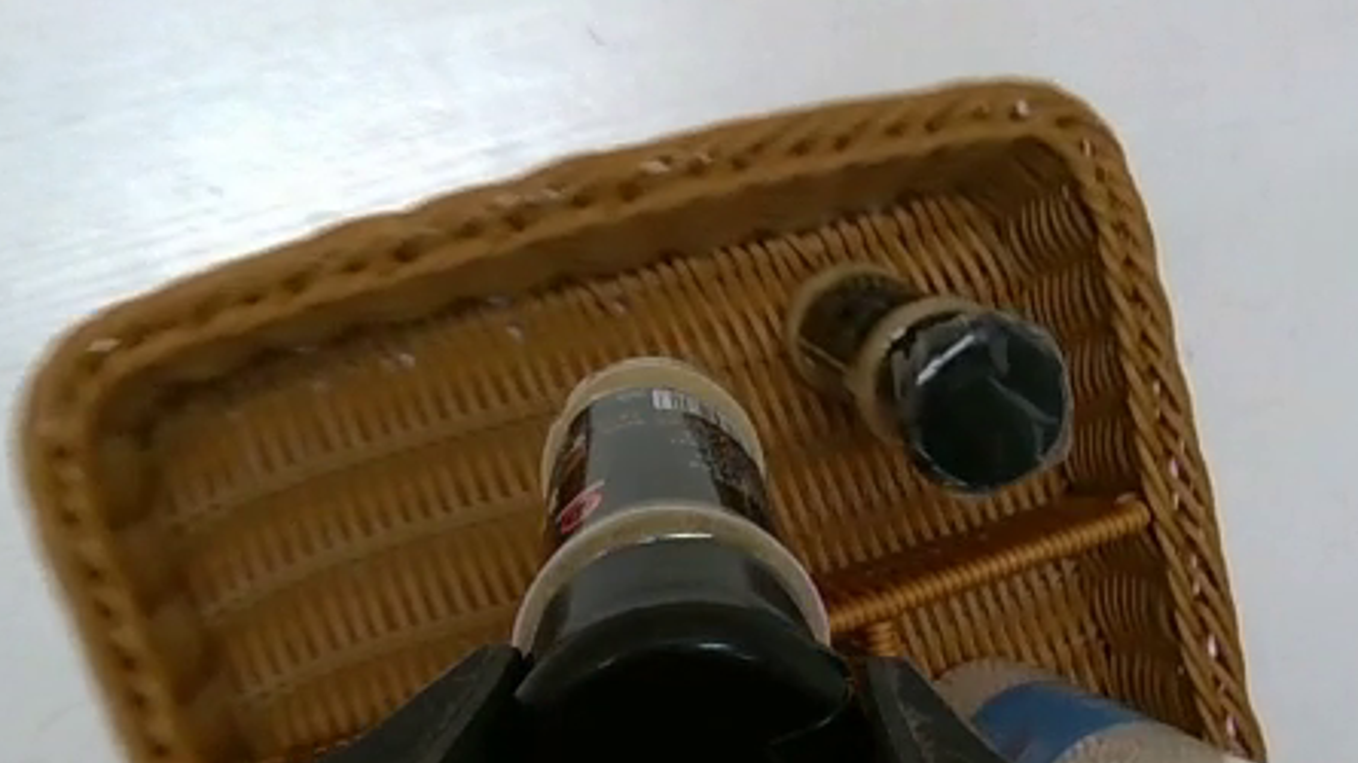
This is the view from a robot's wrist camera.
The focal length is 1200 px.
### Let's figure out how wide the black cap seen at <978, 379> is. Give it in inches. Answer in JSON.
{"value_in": 1.6}

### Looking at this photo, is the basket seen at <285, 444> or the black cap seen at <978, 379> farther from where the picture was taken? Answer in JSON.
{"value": "basket"}

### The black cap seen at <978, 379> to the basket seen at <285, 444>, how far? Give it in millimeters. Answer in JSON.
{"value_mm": 191}

